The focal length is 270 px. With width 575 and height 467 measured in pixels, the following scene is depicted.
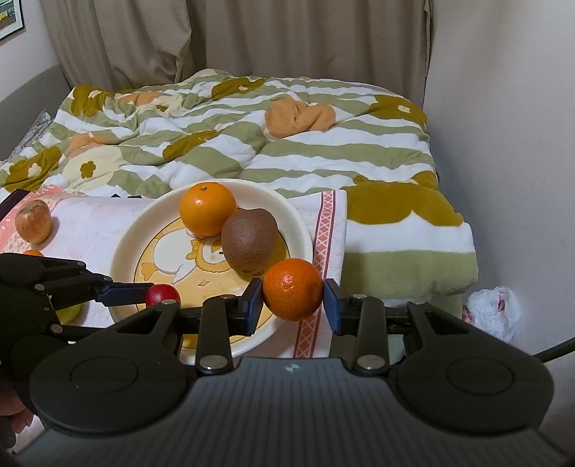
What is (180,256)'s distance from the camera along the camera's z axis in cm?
25.8

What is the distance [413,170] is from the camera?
0.581 metres

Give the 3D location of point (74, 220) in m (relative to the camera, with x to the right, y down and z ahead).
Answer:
(-0.331, -0.004, 0.311)

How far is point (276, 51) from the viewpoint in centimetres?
111.5

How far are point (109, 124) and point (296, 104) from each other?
0.751 metres

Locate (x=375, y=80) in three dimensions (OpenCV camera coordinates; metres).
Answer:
(0.417, -0.708, 1.158)

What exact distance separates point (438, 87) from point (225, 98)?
843mm

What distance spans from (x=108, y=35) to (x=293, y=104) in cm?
117.5

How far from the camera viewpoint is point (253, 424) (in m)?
0.038

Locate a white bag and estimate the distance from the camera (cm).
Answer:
(492,311), 43.5 cm

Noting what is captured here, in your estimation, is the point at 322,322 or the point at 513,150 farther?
the point at 513,150

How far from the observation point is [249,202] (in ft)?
0.939

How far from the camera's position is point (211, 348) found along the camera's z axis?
65 millimetres

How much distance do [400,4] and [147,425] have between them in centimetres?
135.0

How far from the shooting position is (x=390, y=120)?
770 millimetres

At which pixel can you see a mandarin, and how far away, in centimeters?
[293,289], 12.5 centimeters

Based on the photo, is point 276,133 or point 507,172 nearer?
point 507,172

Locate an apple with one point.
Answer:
(33, 220)

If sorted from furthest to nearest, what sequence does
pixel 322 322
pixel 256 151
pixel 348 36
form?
pixel 348 36
pixel 256 151
pixel 322 322

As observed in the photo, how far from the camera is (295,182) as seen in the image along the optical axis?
551 mm

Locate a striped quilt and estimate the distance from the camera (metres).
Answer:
(252, 137), 0.701 metres
